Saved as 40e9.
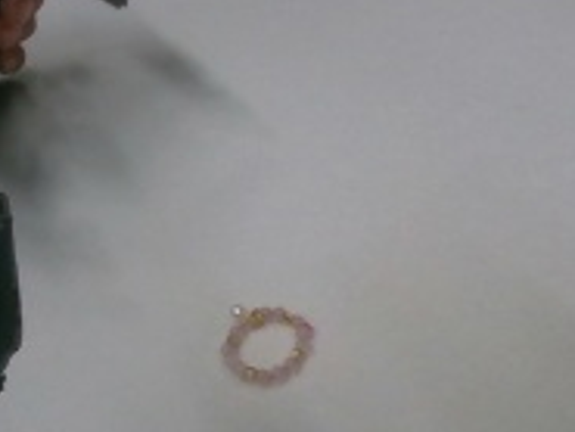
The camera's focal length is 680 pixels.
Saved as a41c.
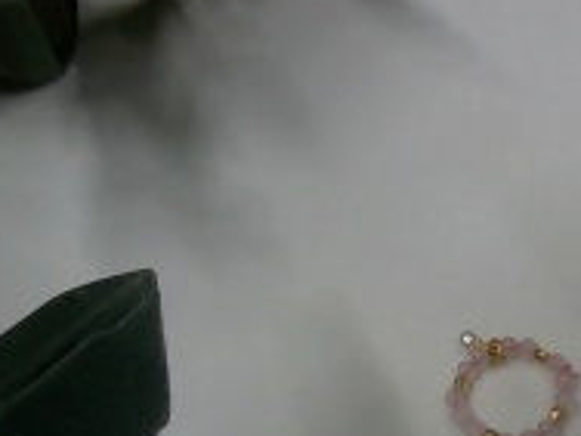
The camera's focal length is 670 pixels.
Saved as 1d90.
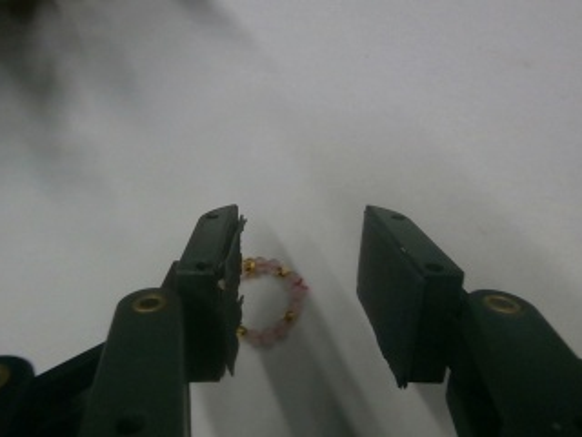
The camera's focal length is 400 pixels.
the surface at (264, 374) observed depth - 11.3 cm
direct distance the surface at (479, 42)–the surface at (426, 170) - 7.7 cm
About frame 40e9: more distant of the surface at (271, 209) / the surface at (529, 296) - the surface at (271, 209)
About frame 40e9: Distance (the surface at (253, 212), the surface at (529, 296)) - 10.3 cm
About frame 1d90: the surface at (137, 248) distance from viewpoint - 13.5 cm
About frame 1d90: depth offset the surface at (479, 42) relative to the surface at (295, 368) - 6.7 cm
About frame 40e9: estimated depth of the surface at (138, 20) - 39.2 cm
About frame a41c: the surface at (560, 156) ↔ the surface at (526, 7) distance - 7.6 cm
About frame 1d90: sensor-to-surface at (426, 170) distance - 14.6 cm
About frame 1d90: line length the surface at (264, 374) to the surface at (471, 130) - 11.7 cm
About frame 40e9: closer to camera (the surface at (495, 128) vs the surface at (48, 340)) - the surface at (48, 340)
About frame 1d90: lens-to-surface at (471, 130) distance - 15.5 cm
